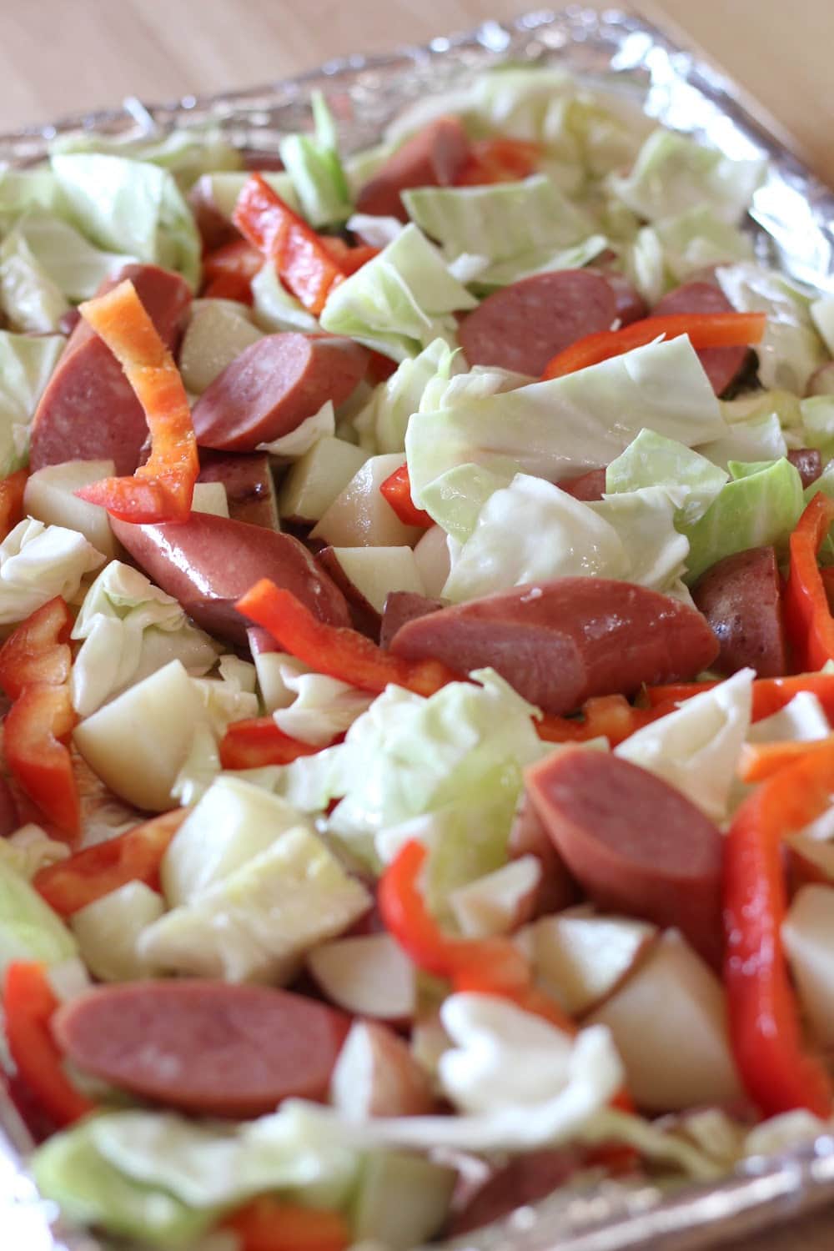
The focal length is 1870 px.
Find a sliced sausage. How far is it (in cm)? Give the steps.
Position in the image: (568, 638)
Edges: (393, 638), (715, 640)
Span in pixels = √((715 - 393)² + (640 - 638)²) = 322 px
True span ≈ 5.9 cm
Depth = focal length · true span / span in pixels = 1870 · 5.9 / 322 = 34.3 cm
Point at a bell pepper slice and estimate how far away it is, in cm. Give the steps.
Position in the image: (160, 412)
Edges: (125, 282), (163, 519)
Span in pixels = √((163 - 125)² + (519 - 282)²) = 240 px
True span ≈ 5.0 cm
Depth = focal length · true span / span in pixels = 1870 · 5.0 / 240 = 39.0 cm
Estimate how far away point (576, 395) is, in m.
0.387
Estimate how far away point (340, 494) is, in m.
0.398
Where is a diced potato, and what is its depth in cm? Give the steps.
Position in the image: (673, 1031)
Edges: (655, 943), (688, 1107)
Span in pixels = √((688 - 655)² + (1107 - 943)²) = 167 px
True span ≈ 2.6 cm
Depth = focal length · true span / span in pixels = 1870 · 2.6 / 167 = 29.1 cm
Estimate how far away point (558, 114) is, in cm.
50.4
